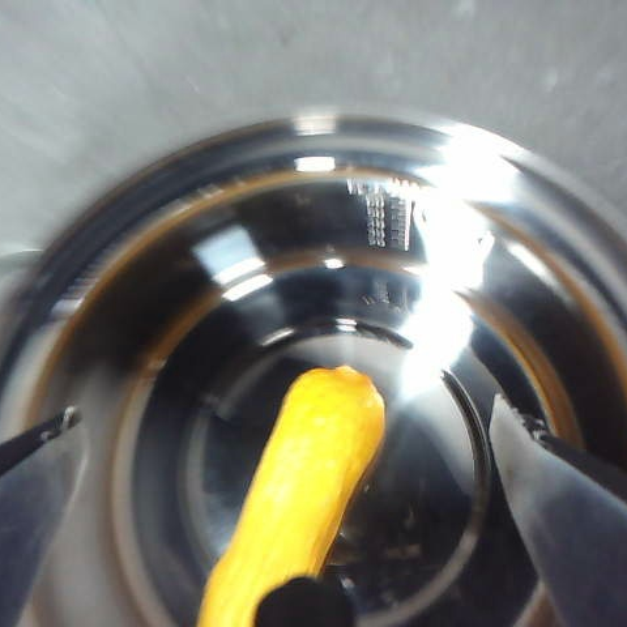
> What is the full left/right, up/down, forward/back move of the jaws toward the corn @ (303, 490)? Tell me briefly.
Travel 0.004 m to the right, 0.063 m down and 0.057 m forward.
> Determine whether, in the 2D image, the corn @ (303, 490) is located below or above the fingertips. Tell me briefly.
The corn @ (303, 490) appears below the fingertips in the 2D image.
